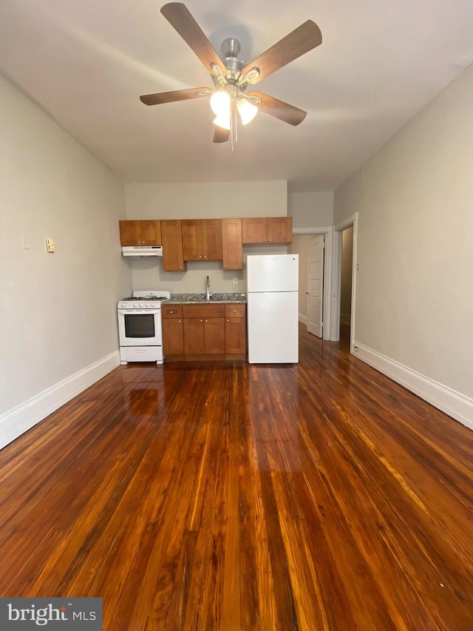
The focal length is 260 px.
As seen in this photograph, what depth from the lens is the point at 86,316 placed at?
3.05 m

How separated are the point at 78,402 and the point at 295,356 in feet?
8.89

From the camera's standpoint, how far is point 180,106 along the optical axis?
7.56ft

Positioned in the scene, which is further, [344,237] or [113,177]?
[344,237]

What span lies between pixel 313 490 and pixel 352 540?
30 cm

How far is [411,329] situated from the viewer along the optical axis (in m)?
2.72

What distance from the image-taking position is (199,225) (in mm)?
4004

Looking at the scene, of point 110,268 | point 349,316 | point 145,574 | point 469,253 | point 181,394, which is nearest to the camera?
point 145,574

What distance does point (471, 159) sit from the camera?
6.63 feet

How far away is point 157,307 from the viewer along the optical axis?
3.80 meters

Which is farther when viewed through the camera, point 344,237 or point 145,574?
point 344,237

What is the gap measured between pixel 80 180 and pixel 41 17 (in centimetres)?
159

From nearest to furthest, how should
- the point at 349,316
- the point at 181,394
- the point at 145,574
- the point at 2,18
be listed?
the point at 145,574, the point at 2,18, the point at 181,394, the point at 349,316

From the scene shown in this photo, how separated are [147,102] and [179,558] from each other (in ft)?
8.91

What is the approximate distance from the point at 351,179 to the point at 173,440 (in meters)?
4.35

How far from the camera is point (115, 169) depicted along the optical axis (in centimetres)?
365

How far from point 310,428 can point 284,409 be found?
36 centimetres

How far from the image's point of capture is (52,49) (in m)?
1.78

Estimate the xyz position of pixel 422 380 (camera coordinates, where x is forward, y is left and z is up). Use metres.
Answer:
(2.55, -1.86, -0.65)

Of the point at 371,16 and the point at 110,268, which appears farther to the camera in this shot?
the point at 110,268

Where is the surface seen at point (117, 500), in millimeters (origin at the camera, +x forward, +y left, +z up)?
(1412, 657, -1023)

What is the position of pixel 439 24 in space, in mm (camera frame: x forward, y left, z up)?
(1627, -1294, 1857)

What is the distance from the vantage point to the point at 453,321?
2207 mm
